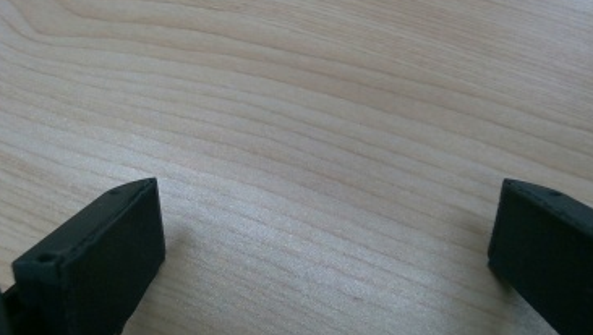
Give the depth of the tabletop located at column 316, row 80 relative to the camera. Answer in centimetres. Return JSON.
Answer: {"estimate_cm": 12.8}
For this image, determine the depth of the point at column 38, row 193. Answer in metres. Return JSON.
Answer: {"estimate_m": 0.108}
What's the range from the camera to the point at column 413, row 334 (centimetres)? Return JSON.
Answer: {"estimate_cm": 9.1}
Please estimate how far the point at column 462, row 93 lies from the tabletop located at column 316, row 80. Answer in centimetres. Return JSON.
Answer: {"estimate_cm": 5.2}
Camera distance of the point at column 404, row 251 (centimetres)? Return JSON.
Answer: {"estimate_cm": 10.0}
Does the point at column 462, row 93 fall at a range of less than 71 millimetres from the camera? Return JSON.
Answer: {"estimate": false}
